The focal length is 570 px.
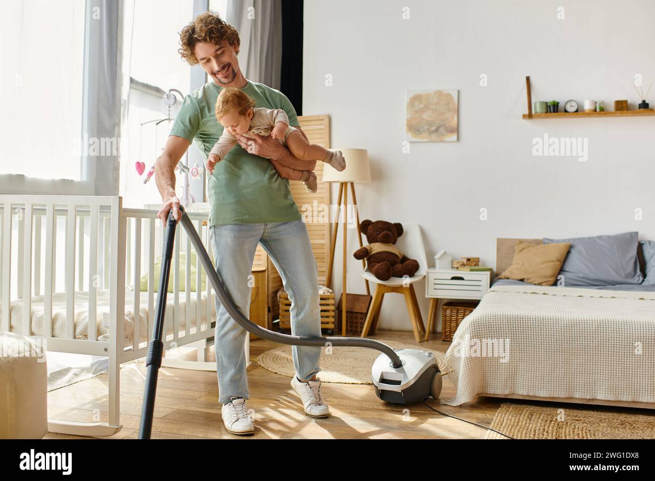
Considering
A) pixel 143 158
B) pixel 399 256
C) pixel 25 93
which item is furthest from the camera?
pixel 399 256

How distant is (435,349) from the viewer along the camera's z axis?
345 centimetres

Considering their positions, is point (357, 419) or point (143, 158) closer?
point (357, 419)

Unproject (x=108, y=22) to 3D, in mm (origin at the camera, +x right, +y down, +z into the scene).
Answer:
(-1101, -1096, 2877)

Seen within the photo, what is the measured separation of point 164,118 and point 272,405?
197 cm

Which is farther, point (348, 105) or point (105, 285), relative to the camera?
point (348, 105)

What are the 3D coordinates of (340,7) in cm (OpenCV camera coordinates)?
(10, -175, 428)

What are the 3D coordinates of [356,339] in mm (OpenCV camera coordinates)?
(101, 341, 1956)

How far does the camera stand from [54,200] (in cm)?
199

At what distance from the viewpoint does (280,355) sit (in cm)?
318

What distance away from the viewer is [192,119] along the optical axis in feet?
6.20

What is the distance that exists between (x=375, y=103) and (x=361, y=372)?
2.15m

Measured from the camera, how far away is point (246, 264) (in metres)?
1.96

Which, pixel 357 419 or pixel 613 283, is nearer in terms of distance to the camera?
pixel 357 419

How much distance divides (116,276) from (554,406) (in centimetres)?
176

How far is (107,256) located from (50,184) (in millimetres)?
420

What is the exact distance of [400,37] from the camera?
4.13 meters

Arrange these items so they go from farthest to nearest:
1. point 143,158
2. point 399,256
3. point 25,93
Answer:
point 399,256, point 143,158, point 25,93

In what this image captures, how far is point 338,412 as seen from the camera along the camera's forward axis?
219 centimetres

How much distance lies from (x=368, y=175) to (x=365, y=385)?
1743 millimetres

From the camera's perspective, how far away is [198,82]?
12.1 feet

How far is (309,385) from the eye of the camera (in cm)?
214

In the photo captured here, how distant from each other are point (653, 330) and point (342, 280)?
2124mm
